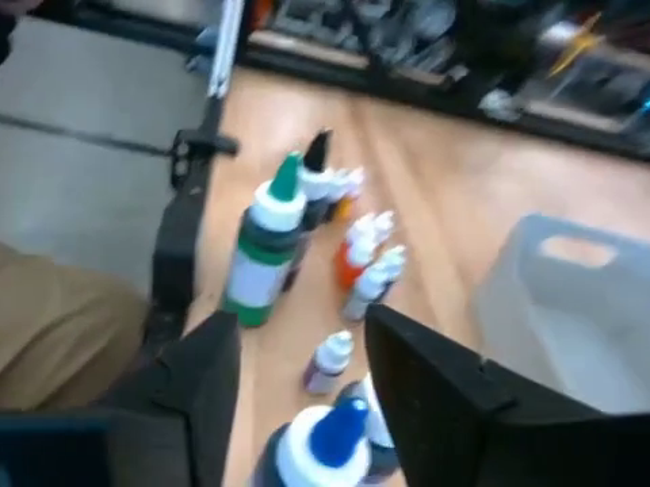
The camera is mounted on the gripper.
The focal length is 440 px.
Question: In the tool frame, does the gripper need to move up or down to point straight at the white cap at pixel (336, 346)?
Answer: down

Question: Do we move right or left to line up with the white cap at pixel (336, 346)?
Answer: right

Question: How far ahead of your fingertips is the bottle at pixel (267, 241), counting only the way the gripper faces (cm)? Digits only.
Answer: 12.7

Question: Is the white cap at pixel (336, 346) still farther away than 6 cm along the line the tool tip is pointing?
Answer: yes

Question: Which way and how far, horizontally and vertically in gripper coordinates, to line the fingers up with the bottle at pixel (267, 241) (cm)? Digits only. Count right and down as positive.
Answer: -0.8, 2.4

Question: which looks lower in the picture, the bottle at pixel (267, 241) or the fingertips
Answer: the fingertips

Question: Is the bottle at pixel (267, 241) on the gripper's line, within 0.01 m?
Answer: no

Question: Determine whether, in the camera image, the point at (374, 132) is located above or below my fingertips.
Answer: above

